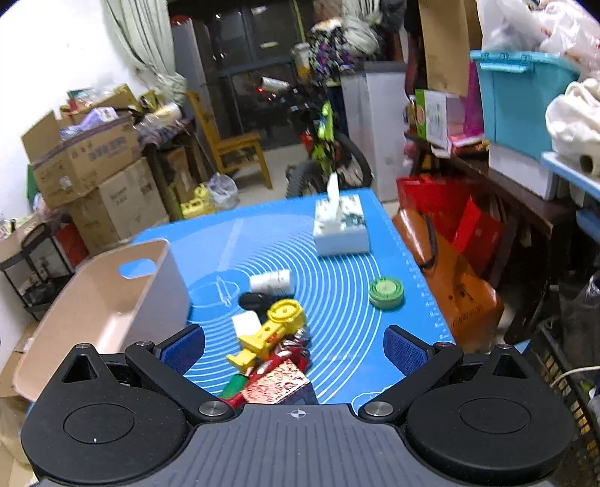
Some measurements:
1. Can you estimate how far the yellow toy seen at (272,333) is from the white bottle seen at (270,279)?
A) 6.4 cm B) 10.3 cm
B) 10.3 cm
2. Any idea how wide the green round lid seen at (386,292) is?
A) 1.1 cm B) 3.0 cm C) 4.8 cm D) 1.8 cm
C) 4.8 cm
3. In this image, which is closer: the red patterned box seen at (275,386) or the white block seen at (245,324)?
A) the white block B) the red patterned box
B) the red patterned box
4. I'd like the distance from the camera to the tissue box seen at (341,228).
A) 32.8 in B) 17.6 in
B) 17.6 in
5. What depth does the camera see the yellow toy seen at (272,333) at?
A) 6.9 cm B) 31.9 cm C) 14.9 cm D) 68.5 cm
B) 31.9 cm
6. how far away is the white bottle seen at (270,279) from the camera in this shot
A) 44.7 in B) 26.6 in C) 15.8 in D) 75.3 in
C) 15.8 in
